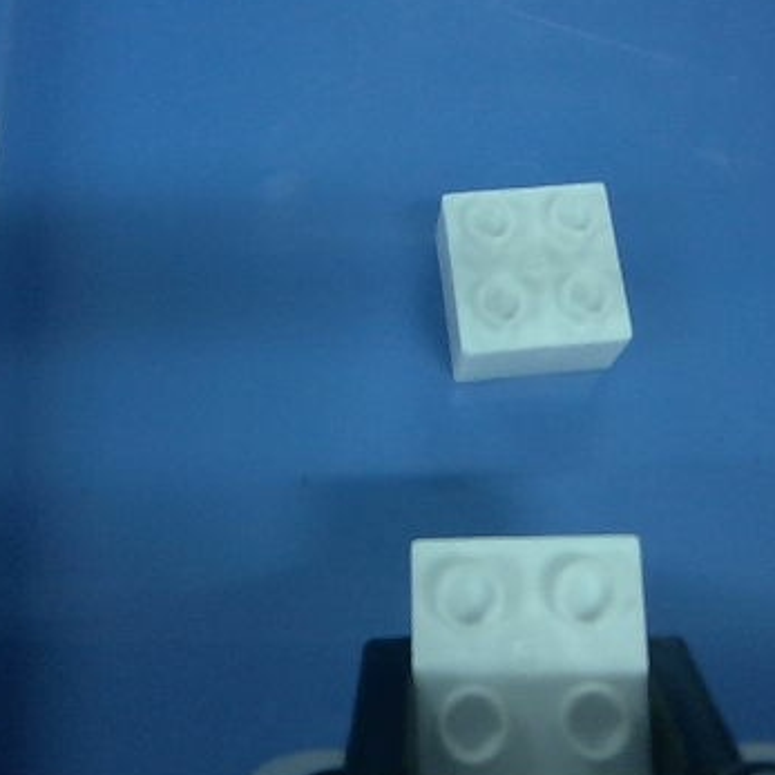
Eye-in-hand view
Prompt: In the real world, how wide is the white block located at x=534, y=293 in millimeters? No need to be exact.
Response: Approx. 32 millimetres

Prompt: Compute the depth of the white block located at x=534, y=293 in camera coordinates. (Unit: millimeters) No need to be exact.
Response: Approx. 190 millimetres

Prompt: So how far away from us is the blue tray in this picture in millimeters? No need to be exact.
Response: Approx. 196 millimetres

